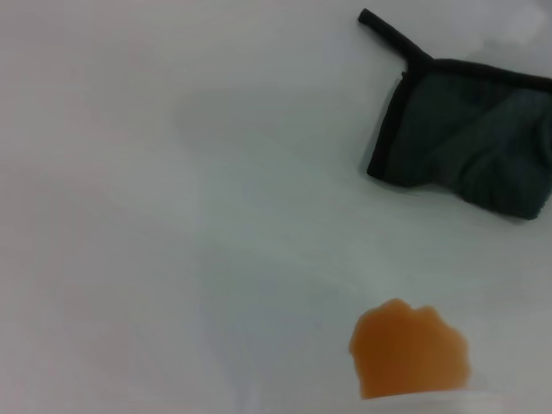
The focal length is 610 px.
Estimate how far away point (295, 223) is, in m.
0.312
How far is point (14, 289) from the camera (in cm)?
27.2
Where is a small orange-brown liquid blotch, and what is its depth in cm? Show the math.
Location: (406, 352)
Endpoints: (351, 352), (465, 339)
Size in pixels = √((465 - 351)² + (352 - 339)²) = 115 px
True size ≈ 5.7 cm
Distance from the camera = focal length × true size / size in pixels = 610 × 5.7 / 115 = 30.2 cm
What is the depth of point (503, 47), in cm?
40.0
